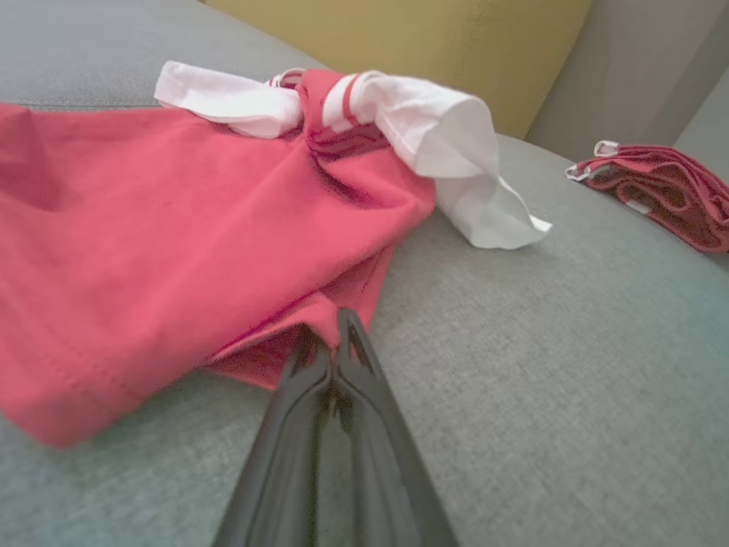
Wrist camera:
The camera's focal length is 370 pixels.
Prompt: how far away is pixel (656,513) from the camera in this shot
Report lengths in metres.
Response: 0.110 metres

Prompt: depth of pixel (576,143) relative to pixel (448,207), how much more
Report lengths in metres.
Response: 0.570 metres

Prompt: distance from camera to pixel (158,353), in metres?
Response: 0.082 metres

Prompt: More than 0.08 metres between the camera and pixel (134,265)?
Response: Yes

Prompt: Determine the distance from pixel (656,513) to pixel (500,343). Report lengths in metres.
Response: 0.066 metres

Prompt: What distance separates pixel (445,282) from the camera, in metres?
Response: 0.160 metres

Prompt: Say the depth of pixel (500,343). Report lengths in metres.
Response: 0.141 metres

